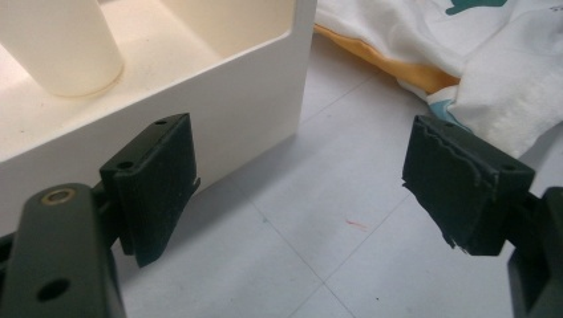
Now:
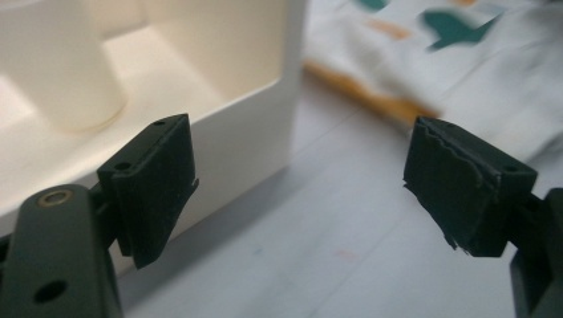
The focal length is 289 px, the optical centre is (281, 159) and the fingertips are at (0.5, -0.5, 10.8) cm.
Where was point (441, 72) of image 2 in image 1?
[462, 34]
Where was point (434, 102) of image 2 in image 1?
[454, 65]
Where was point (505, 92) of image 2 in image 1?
[529, 55]
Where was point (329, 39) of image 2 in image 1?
[341, 0]
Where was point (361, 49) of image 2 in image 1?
[375, 10]
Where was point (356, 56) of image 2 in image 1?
[370, 17]
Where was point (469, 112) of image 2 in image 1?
[490, 76]
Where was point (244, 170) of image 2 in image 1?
[248, 143]
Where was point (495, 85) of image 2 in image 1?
[519, 48]
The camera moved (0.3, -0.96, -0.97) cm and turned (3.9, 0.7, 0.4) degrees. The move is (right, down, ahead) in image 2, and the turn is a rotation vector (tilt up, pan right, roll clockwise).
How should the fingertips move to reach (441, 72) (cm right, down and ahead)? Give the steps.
In image 1: (462, 34)
Lens distortion: small
Without the rotation = (462, 34) rotated by (-3.9, -0.7, -0.4) degrees = (452, 56)
Shift in y = 56 - 72 = -16 px
Pixels from centre = 56 - 159 = -103 px
Depth = (focal length * move down - pixels from centre * move ahead) / shift = (289 * (-0.96) - (-103) * (-0.97)) / (-16) = (-277.44 - 99.91) / (-16) = -377.35 / (-16) = 23.6 cm
Right of the camera: about 13.2 cm
Down from the camera: about -7.2 cm
From the fingertips = (right, down, depth) - fingertips = (13.2, -7.2, 23.6) - (0.5, -0.5, 10.8) = (12.7, -6.7, 12.8) cm
Is that point where the fingertips would close? no
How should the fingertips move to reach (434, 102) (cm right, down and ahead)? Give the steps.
In image 1: (454, 65)
Lens distortion: small, but the parallax is too slight for a reliable depth
Depth by eye: about 21.2 cm
Right of the camera = (x - centre x) * depth / focal length = (434 - 281) * 21.2 / 289 = 11.2 cm
Down from the camera = (y - centre y) * depth / focal length = (102 - 159) * 21.2 / 289 = -4.2 cm
From the fingertips = (right, down, depth) - fingertips = (11.2, -4.2, 21.2) - (0.5, -0.5, 10.8) = (10.7, -3.7, 10.4) cm
Is that point where the fingertips would close? no
